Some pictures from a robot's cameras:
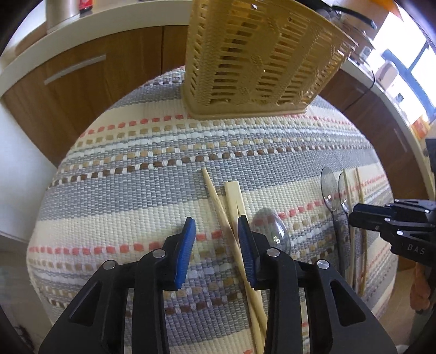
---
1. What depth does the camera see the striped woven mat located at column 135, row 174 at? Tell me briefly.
Roughly 13.6 cm.
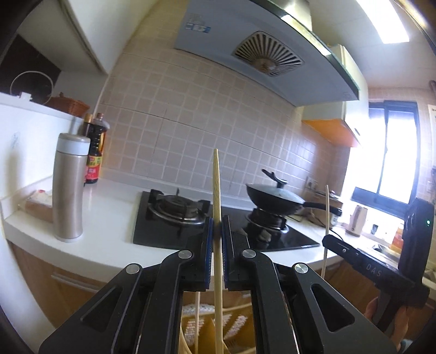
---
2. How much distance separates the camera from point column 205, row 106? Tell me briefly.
Around 80.7 cm.
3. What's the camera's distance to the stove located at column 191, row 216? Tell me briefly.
Somewhere near 55.2 cm.
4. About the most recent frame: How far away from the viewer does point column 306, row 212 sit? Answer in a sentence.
Point column 306, row 212 sits about 112.9 cm away.
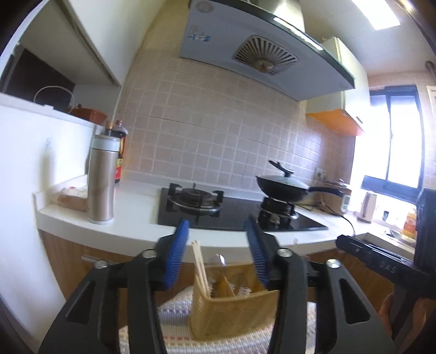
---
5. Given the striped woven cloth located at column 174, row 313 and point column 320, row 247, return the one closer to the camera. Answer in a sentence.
Pretty sure it's the striped woven cloth located at column 174, row 313.
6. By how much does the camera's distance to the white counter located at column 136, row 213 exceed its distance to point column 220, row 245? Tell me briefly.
Just about 6.5 cm.
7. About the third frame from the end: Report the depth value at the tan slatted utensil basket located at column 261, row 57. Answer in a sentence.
The depth is 11.1 cm.
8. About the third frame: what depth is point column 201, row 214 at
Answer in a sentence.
Point column 201, row 214 sits about 55.8 cm away.
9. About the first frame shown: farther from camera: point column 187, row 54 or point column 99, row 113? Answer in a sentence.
That would be point column 99, row 113.
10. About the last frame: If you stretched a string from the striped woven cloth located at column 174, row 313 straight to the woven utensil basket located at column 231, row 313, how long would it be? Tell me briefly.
Just about 14.6 cm.
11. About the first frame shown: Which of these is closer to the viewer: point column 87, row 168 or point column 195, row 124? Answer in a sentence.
That would be point column 87, row 168.
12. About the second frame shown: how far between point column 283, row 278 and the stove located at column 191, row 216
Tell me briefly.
50.9 cm
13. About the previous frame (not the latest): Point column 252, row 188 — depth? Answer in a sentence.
It's roughly 69.6 cm from the lens.
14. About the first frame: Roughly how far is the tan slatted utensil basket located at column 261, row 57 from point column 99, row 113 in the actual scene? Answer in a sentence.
The distance is about 36.1 cm.
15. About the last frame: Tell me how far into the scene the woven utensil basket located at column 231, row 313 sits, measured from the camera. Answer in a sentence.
The depth is 18.3 cm.
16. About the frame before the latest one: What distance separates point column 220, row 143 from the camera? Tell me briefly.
Roughly 88.1 cm.
